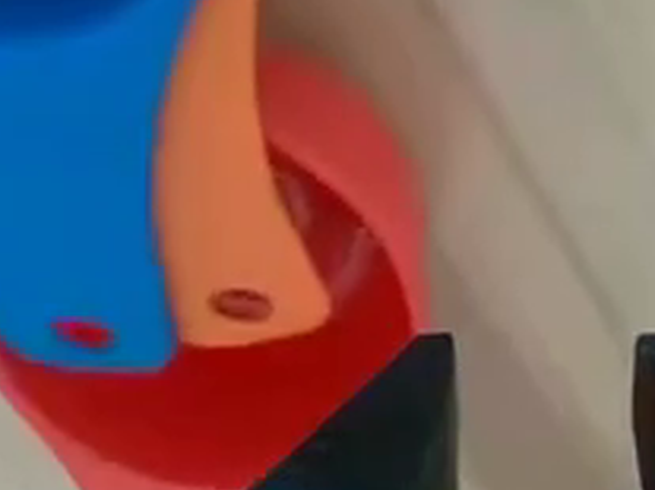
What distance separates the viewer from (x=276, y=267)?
160 millimetres

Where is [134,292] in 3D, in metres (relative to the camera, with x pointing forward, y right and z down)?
(0.162, -0.029, 0.007)

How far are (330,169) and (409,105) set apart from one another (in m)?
0.039

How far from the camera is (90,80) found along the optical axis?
136mm

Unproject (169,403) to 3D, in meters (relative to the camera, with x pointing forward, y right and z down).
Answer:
(0.185, -0.027, 0.027)

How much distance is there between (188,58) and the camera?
0.134 metres

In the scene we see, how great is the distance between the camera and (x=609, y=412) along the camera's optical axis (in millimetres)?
219

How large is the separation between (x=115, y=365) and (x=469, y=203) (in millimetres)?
73

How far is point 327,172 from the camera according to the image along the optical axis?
159 mm

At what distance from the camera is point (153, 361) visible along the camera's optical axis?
0.173 metres

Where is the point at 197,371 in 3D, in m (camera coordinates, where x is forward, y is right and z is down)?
(0.186, -0.022, 0.022)

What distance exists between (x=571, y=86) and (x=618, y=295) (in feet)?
0.153

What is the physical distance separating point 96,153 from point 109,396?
0.056 m

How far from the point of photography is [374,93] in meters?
0.192

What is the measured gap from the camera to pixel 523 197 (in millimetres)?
197

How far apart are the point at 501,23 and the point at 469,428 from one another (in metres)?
0.093

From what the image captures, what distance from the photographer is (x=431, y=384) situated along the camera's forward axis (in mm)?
89
